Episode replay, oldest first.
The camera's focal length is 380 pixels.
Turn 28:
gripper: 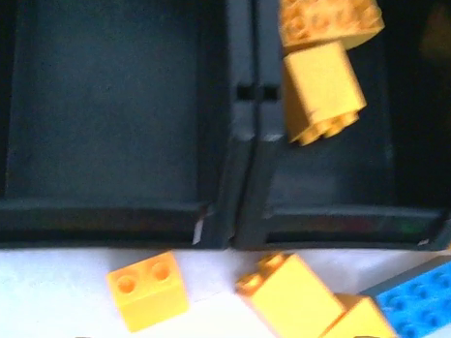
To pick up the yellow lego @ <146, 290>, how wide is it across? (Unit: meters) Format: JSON {"estimate_m": 0.032}
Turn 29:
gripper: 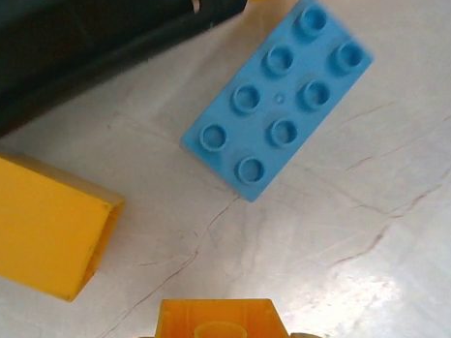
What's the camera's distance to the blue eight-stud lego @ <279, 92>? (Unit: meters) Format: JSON {"estimate_m": 0.122}
